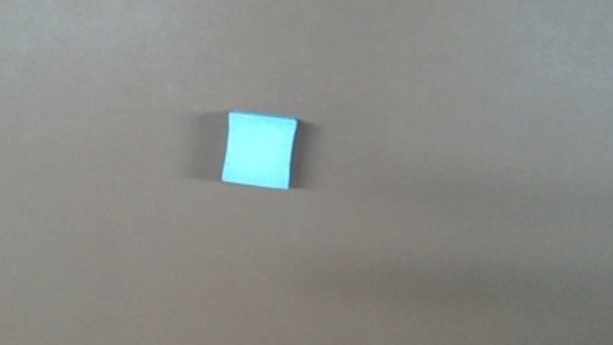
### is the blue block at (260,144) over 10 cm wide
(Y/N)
N.

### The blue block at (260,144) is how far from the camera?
Roughly 59.9 cm.

